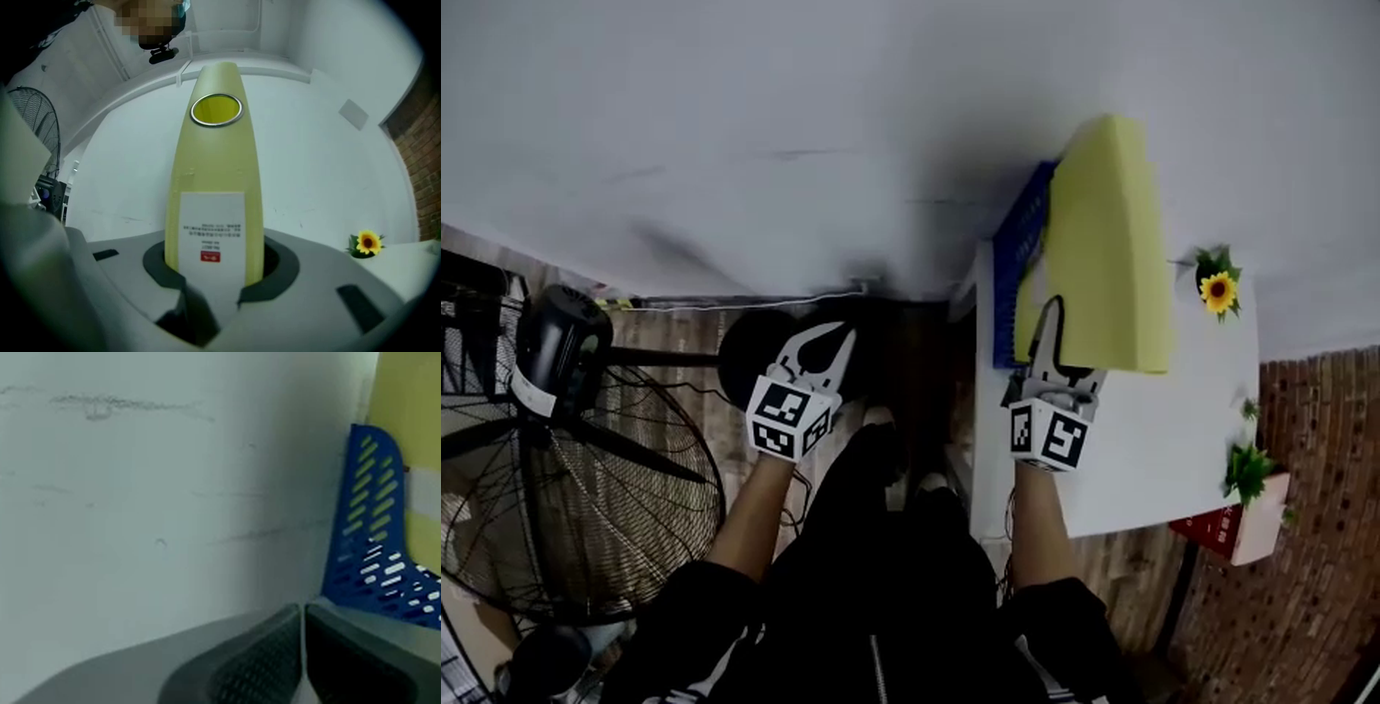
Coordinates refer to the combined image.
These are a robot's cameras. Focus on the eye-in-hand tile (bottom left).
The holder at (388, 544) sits twenty-eight centimetres from the camera.
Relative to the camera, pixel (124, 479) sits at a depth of twenty-six centimetres.
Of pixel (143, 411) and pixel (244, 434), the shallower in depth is pixel (143, 411).
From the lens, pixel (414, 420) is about twenty-four centimetres away.
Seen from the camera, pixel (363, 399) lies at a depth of thirty-two centimetres.
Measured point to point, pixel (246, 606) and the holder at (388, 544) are twenty-two centimetres apart.
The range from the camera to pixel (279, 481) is thirty-two centimetres.
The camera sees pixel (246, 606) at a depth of thirty-seven centimetres.
